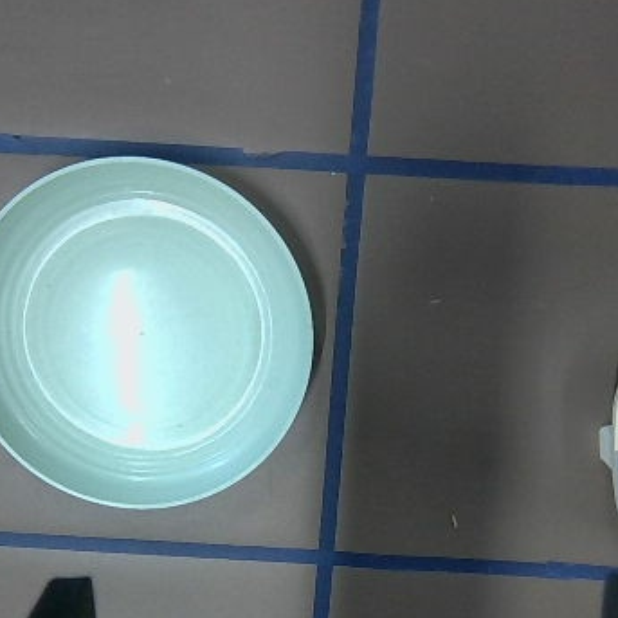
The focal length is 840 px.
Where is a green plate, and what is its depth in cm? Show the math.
Pixel: (134, 319)
Opposite edges: (135, 159), (135, 507)
Span in the image = 507 - 159 = 348 px
Physical span: about 20.1 cm
Distance = focal length * physical span / span in the image = 840 * 20.1 / 348 = 48.5 cm
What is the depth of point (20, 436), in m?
0.495
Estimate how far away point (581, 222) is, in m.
0.476
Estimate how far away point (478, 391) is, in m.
0.494
